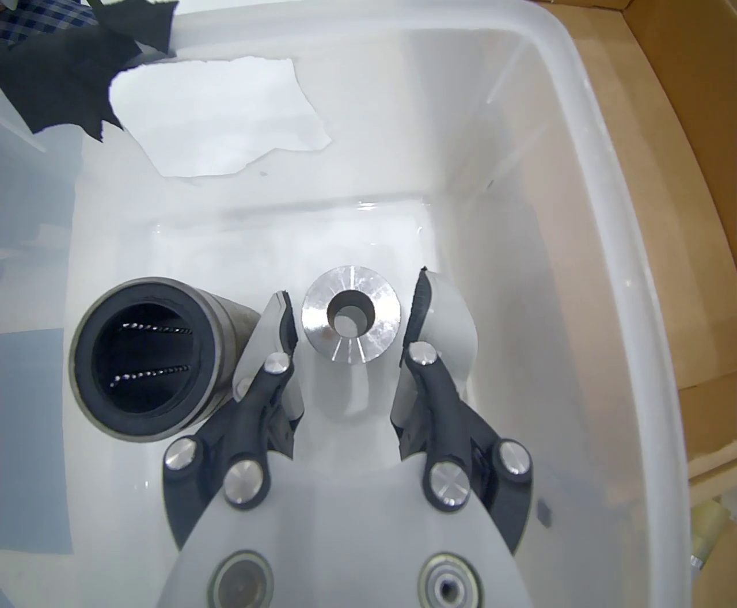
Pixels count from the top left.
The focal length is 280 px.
Estimate how far from the lens pixel 215,382 is. Roughly is fine.
Answer: Approximately 85mm.
Estimate how far from the lens the linear bearing @ 144,369 is. Roughly is fine.
Answer: Approximately 98mm.
Estimate how far from the lens pixel 253,242 is. Roughly is fine.
Answer: Approximately 163mm.
Estimate how far from the lens pixel 278,16 is. Roughly is fine.
Answer: Approximately 72mm.
